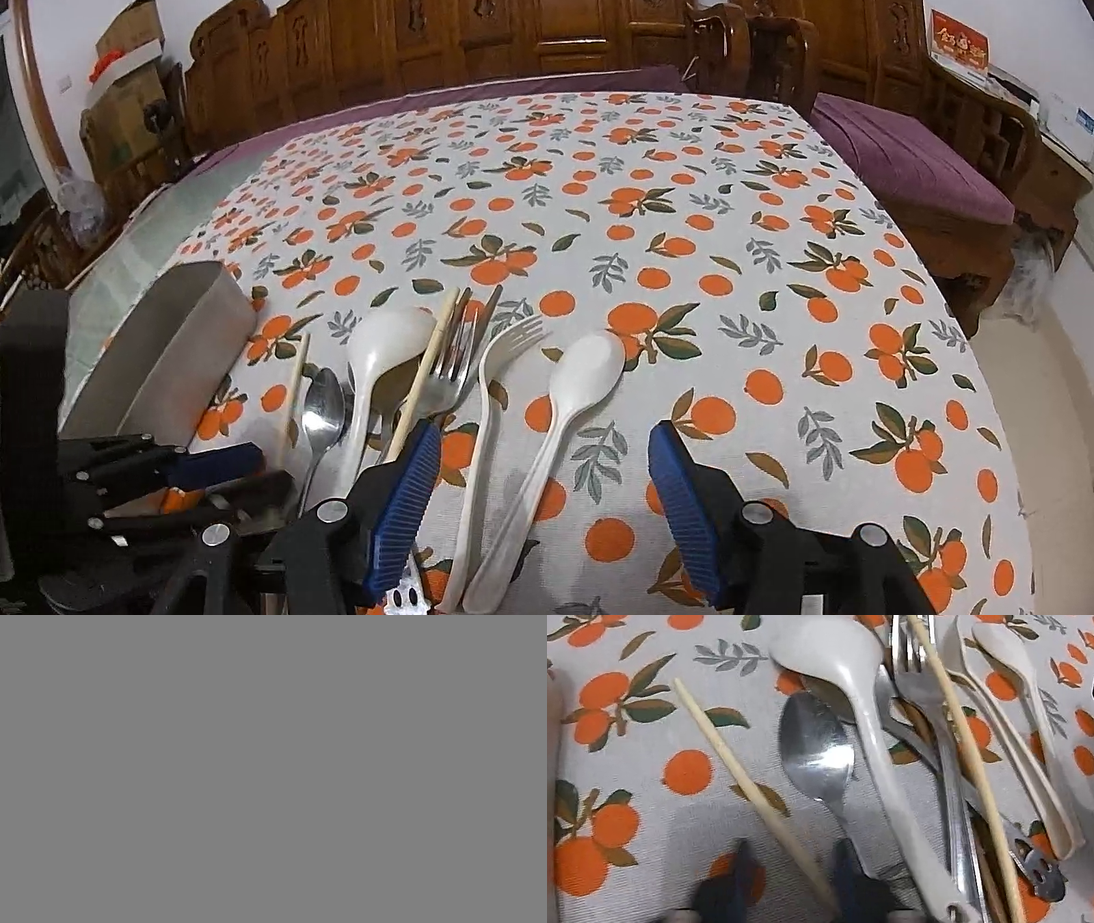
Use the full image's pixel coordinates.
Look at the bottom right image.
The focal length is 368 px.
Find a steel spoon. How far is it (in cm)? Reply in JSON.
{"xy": [819, 759], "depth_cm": 14.5}
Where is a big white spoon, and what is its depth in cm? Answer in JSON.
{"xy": [867, 711], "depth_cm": 15.1}
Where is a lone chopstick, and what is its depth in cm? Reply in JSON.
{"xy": [753, 794], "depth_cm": 14.3}
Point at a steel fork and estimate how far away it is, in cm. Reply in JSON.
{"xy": [920, 675], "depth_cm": 17.1}
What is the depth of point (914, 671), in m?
0.17
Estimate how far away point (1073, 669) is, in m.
0.20
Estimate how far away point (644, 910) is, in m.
0.12
